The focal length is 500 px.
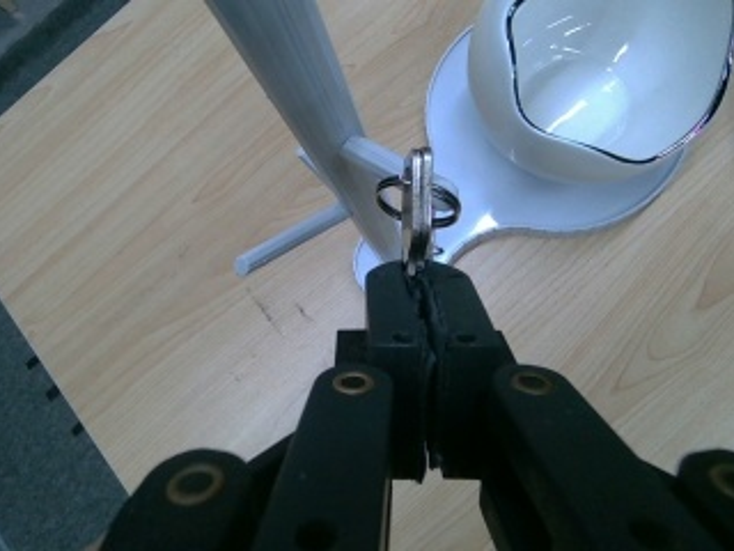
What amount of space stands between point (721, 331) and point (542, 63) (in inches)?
7.75

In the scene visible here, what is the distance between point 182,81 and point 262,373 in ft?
0.763

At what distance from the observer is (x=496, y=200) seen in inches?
12.58

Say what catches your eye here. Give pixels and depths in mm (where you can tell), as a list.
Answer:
- short peg (368, 152): 159 mm
- silver key (416, 216)

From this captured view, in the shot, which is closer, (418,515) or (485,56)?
(485,56)

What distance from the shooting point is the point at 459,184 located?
0.325m

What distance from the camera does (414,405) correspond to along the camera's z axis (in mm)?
79

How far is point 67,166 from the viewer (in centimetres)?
37.8

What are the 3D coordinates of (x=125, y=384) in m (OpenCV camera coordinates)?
(-0.166, 0.075, 0.337)

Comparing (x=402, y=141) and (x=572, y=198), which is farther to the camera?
(x=402, y=141)

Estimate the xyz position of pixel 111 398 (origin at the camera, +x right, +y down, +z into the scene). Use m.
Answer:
(-0.175, 0.084, 0.337)

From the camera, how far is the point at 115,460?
329mm

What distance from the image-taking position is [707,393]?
11.43 inches

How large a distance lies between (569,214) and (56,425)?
1.075 m

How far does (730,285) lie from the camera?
30.0 cm

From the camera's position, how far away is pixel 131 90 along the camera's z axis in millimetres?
384

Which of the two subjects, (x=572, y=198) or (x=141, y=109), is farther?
(x=141, y=109)

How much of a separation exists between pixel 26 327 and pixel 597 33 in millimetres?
441
